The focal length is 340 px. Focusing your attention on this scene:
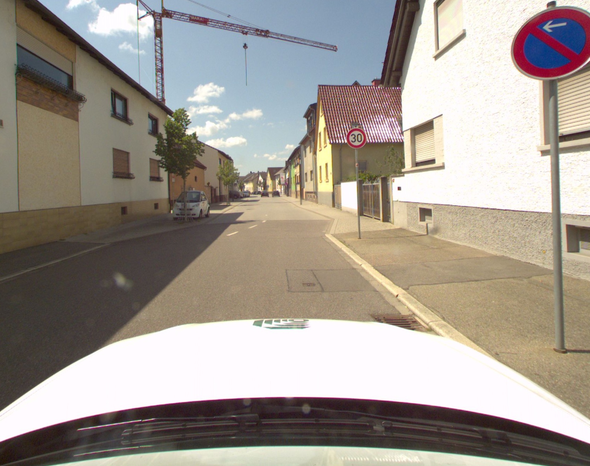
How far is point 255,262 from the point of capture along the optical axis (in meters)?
7.36

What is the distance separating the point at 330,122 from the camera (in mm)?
26324

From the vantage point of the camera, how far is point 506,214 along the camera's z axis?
6.75m

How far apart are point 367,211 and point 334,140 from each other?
1005 centimetres

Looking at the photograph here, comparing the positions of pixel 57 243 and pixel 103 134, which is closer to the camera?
pixel 57 243

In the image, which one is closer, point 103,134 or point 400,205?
point 400,205

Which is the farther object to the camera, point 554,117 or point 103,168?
point 103,168

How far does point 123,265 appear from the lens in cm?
741

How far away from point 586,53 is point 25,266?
9972 mm

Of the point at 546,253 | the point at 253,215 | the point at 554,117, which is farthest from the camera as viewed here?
the point at 253,215

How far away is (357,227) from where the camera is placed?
12473 mm

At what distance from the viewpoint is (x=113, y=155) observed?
15.0 metres

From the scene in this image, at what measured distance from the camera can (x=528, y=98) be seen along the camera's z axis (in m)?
5.84

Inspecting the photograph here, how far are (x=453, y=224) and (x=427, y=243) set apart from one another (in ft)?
2.49

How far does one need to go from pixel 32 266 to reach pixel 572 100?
10.7m

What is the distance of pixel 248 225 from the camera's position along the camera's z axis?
47.5ft

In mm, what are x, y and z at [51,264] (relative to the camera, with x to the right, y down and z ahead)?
(-5749, 729, 7909)

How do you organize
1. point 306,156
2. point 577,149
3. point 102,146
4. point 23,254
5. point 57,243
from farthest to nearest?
1. point 306,156
2. point 102,146
3. point 57,243
4. point 23,254
5. point 577,149

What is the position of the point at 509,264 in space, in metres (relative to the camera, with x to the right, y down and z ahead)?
(3.69, 0.49, 6.28)

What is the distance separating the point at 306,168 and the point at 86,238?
30.2 metres

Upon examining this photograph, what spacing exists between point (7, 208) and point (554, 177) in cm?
1223

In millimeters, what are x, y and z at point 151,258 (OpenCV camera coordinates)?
(-3411, 576, 8033)

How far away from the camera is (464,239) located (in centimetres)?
827
